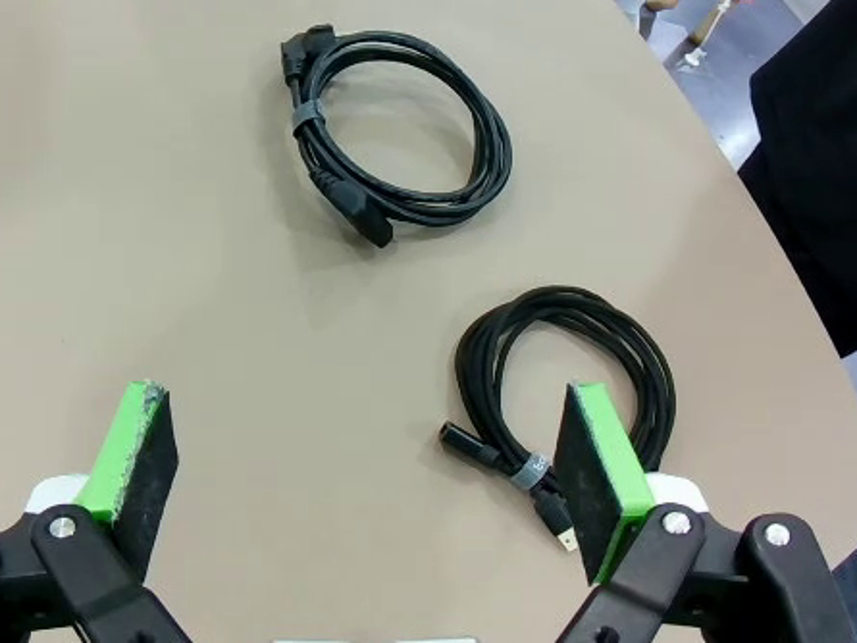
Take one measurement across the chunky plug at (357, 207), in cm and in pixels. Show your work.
Real span ≈ 5.7 cm
Endpoints: (322, 169), (389, 241)
Apparent span = √((389 − 322)² + (241 − 169)²) = 98 px
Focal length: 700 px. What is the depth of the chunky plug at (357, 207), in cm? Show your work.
Distance = focal length × real span ÷ apparent span = 700 × 5.7 ÷ 98 = 40.7 cm
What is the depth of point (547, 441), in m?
0.37
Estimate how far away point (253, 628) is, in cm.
28.0
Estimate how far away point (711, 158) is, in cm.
54.7
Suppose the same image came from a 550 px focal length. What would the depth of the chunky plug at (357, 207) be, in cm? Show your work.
Distance = focal length × real span ÷ apparent span = 550 × 5.7 ÷ 98 = 32.0 cm
